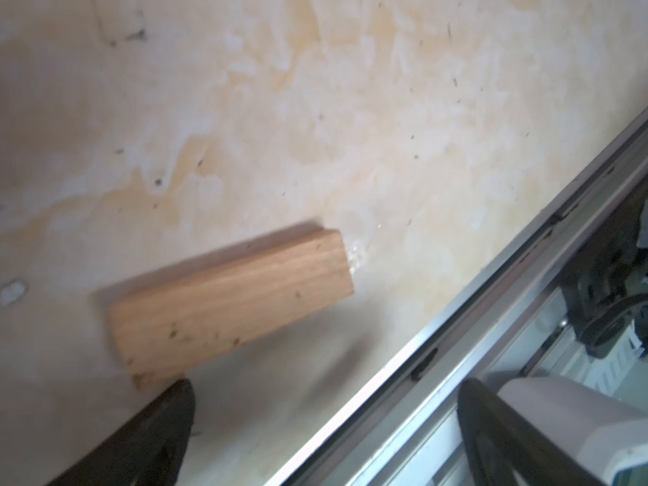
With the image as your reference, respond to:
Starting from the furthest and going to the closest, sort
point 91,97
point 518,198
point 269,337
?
point 518,198 > point 269,337 > point 91,97

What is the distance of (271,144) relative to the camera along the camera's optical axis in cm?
10.3

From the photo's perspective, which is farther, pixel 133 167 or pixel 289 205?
pixel 289 205

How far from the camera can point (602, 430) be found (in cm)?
11.5

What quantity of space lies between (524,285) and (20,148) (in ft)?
0.748

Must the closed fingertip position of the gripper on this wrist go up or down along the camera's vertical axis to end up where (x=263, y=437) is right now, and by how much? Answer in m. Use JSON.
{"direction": "down", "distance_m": 0.024}

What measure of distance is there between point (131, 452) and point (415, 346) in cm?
11.9

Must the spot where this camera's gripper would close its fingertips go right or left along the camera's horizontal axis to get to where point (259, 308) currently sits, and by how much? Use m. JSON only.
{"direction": "left", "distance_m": 0.022}

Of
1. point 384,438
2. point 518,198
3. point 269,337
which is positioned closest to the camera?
point 269,337

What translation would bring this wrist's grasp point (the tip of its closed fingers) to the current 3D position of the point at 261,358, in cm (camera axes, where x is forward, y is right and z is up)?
(1.2, -2.5, 0.7)

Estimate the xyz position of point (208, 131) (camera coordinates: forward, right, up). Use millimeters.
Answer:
(94, -40, 36)

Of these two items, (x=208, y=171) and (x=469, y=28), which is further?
(x=469, y=28)

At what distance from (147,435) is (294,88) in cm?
11.5

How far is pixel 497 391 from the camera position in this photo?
15.9 cm

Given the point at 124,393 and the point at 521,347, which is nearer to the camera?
the point at 124,393

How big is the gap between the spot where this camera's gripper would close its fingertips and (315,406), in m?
0.029

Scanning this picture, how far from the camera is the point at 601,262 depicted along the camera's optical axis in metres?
0.174

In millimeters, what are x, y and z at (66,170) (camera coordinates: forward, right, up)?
(81, -76, 20)

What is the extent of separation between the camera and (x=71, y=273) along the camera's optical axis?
0.083 m

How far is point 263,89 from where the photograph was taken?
0.328 feet

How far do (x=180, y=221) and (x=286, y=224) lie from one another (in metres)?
0.037

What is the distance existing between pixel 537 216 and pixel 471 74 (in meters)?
0.092

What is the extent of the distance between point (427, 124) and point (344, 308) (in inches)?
3.55

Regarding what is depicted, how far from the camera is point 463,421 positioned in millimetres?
91

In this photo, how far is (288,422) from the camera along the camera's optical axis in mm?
114

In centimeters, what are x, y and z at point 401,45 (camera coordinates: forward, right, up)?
(12.1, 3.4, 8.3)

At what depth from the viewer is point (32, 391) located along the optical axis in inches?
3.21
